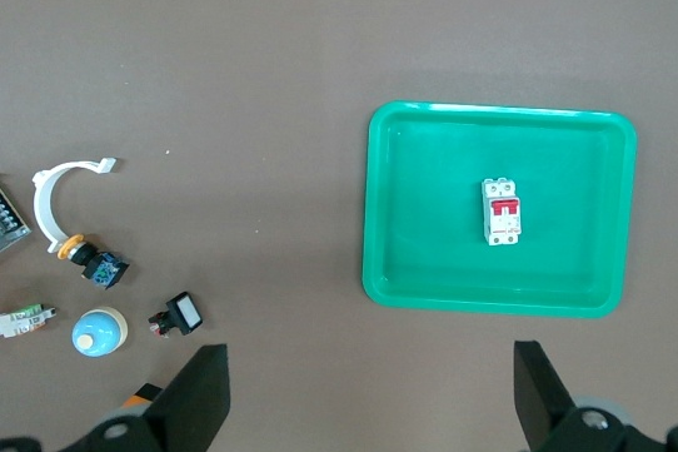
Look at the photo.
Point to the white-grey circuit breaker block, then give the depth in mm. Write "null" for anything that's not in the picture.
500,213, 569 mm

